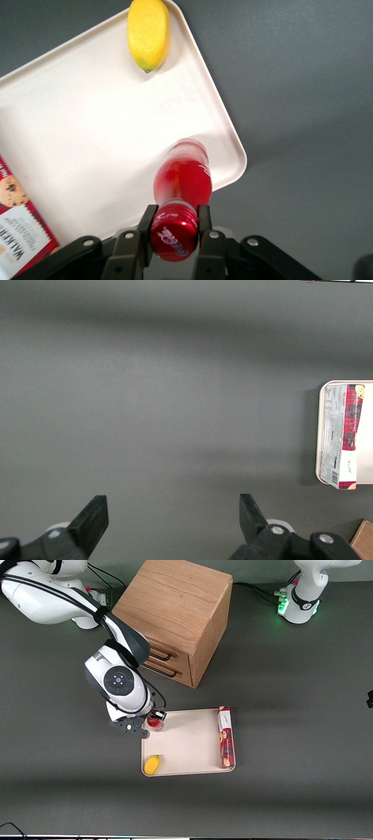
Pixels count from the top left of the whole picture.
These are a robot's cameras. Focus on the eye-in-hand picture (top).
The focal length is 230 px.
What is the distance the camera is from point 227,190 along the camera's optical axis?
0.338 m

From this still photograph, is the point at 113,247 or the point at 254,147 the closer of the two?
the point at 113,247

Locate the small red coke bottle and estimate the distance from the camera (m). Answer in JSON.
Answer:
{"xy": [182, 181], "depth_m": 0.172}

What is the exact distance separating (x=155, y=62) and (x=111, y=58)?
0.249ft

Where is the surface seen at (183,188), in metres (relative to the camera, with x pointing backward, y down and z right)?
(-0.164, 0.035, -0.004)

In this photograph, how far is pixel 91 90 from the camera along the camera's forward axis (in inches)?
12.08

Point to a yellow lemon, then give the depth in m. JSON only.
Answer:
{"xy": [148, 33], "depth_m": 0.248}

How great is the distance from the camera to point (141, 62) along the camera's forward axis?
264 millimetres

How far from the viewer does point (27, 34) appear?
29.3cm

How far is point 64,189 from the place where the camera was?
13.18 inches

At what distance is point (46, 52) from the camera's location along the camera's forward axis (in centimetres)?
29.7

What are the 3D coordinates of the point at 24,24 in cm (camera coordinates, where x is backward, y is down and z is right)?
(-29.1, -15.1, -21.6)

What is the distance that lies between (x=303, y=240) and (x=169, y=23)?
37.2 centimetres

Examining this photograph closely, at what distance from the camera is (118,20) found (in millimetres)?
289

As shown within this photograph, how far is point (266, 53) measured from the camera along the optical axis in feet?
0.984

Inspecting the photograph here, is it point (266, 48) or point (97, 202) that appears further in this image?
point (97, 202)

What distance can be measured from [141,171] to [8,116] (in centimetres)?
20.2

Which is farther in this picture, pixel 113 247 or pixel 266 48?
pixel 266 48

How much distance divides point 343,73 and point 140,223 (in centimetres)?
33.0

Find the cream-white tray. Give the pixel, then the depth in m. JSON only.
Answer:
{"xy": [87, 134], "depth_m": 0.319}

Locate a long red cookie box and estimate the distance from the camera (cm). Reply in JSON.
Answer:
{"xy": [20, 224], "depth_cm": 30.9}
